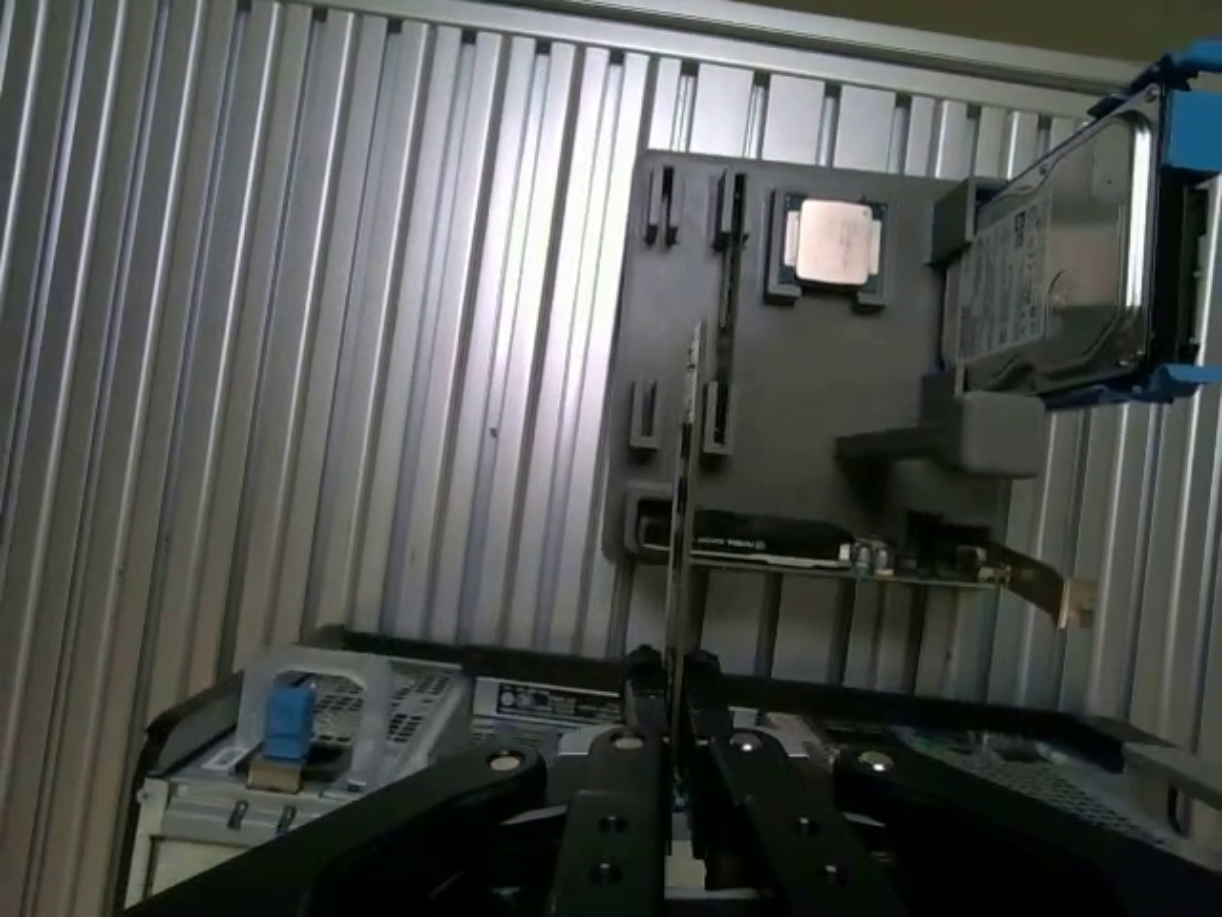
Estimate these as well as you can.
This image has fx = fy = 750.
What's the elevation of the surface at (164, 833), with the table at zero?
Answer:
164 mm
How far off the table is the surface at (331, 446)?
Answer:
0 mm
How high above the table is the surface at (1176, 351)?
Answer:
158 mm
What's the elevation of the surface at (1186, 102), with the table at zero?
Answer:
163 mm
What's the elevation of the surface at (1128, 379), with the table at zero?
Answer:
150 mm
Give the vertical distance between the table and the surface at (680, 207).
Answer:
21 mm
